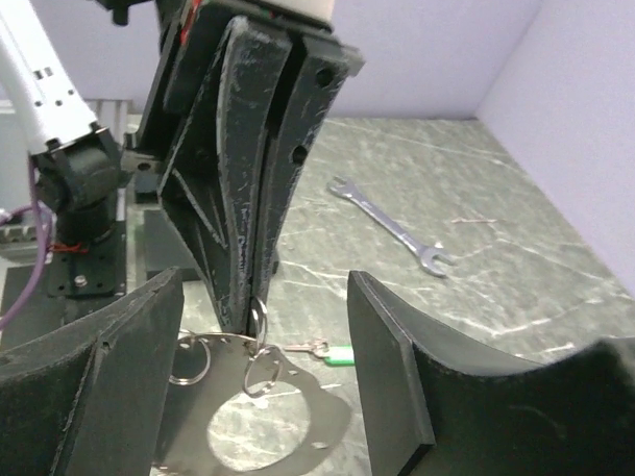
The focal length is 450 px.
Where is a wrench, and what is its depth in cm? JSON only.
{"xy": [386, 224], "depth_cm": 66.7}
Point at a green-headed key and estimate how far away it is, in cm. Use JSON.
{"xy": [336, 354], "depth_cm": 50.7}
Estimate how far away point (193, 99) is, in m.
0.18
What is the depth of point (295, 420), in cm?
45.1
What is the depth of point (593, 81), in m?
0.71
